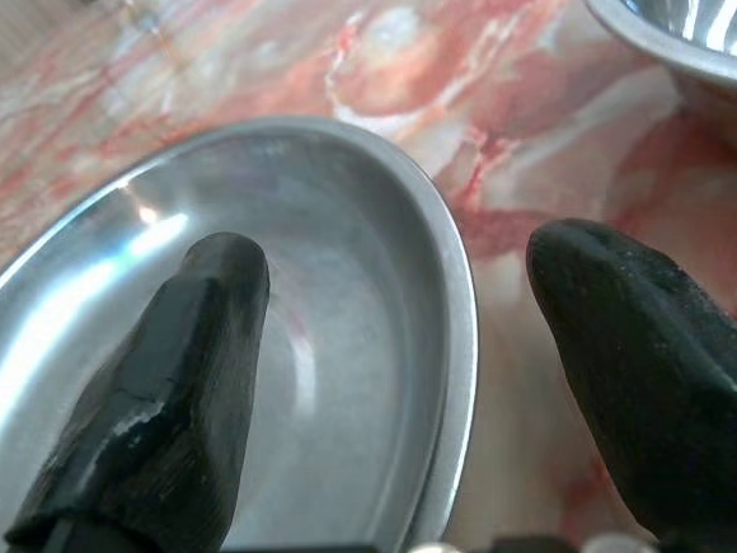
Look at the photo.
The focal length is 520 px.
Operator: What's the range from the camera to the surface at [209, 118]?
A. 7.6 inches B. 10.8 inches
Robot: B
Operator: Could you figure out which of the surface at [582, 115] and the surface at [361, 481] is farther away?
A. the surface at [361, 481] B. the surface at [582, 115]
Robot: B
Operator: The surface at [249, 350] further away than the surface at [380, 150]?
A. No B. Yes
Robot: A
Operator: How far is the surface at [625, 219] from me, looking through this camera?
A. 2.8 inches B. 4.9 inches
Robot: B
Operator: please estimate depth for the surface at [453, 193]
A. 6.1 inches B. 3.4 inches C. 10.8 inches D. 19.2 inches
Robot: A
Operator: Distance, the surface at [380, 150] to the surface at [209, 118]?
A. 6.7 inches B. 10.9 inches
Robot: A
